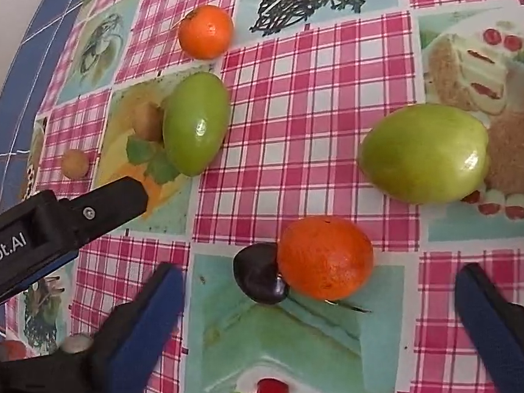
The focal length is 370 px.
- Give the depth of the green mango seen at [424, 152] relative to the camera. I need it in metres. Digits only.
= 0.128
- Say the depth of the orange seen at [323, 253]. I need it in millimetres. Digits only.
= 134
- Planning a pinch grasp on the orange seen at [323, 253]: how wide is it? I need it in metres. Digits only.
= 0.037
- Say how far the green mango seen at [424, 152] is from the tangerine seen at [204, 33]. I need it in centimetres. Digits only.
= 15.8
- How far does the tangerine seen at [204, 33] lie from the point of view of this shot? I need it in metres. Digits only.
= 0.215
